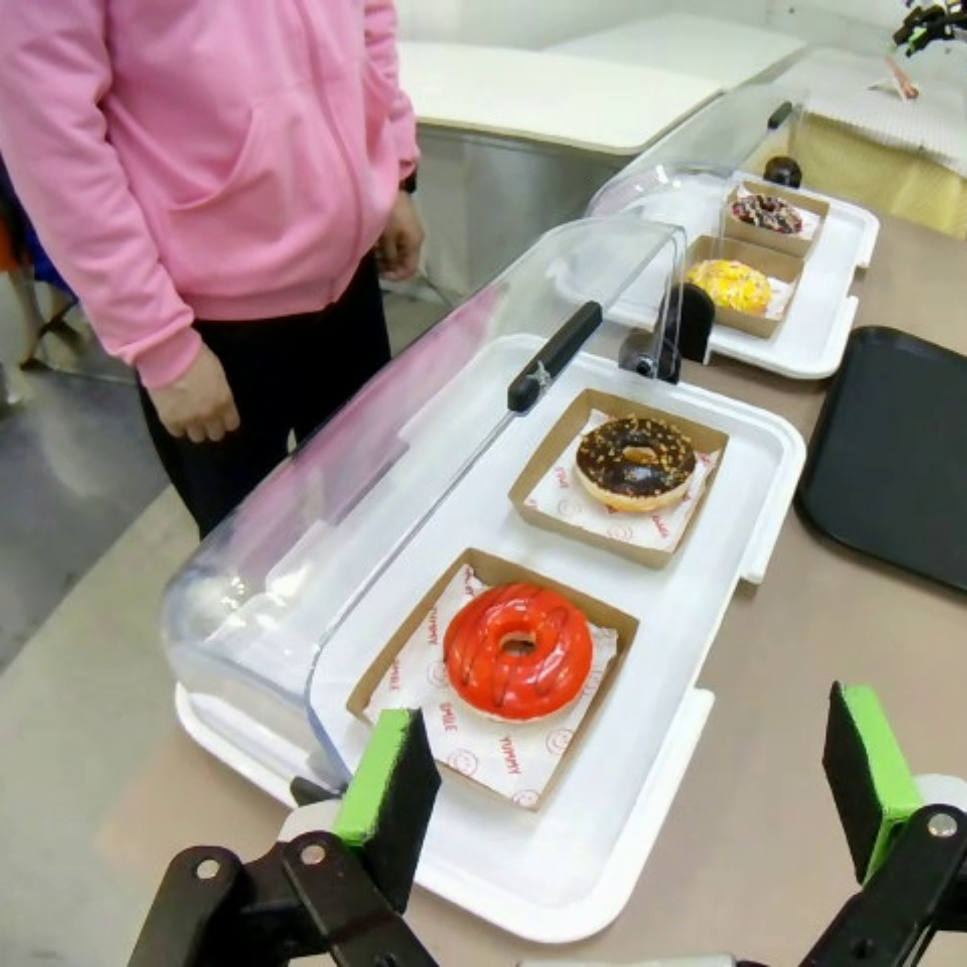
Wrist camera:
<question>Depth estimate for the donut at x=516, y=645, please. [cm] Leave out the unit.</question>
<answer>45.4</answer>
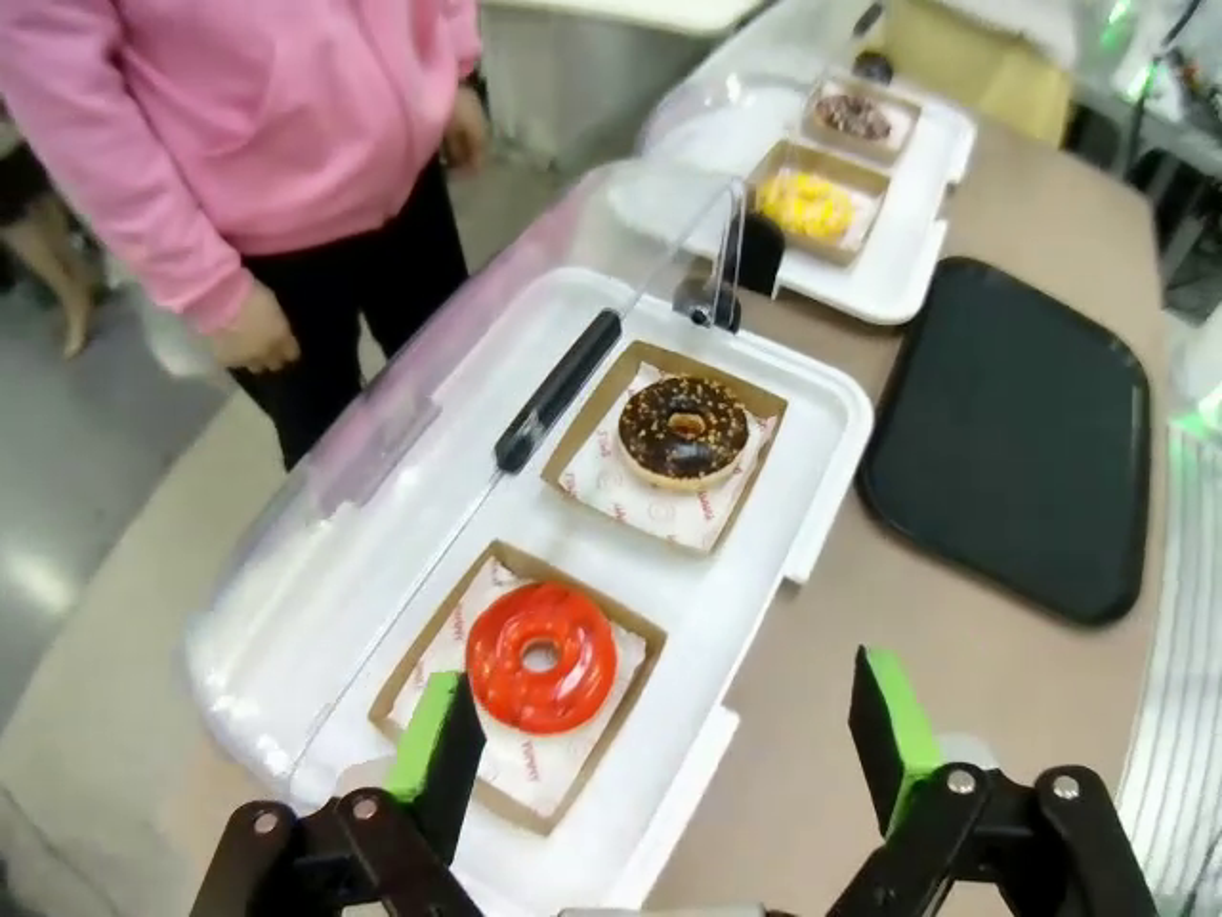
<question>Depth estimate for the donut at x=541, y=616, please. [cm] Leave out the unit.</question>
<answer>41.3</answer>
